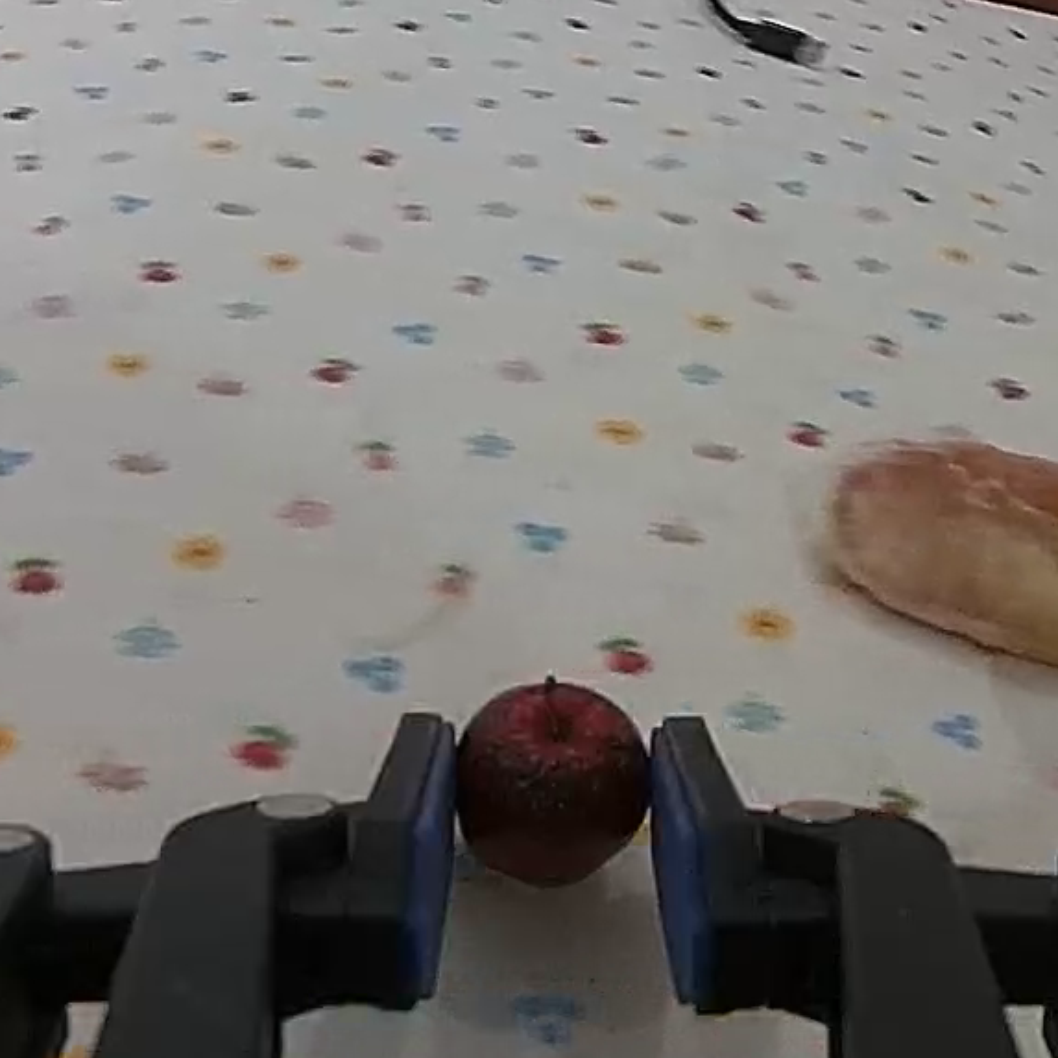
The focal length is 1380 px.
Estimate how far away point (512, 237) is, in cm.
30.1
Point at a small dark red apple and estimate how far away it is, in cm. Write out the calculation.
Position in the image: (549, 761)
Endpoints: (553, 682), (553, 887)
Size in the image = 887 - 682 = 205 px
Physical size ≈ 2.3 cm
Distance from the camera = focal length * physical size / size in the image = 1380 * 2.3 / 205 = 15.5 cm
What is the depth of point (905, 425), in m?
0.27
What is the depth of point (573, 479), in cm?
23.7
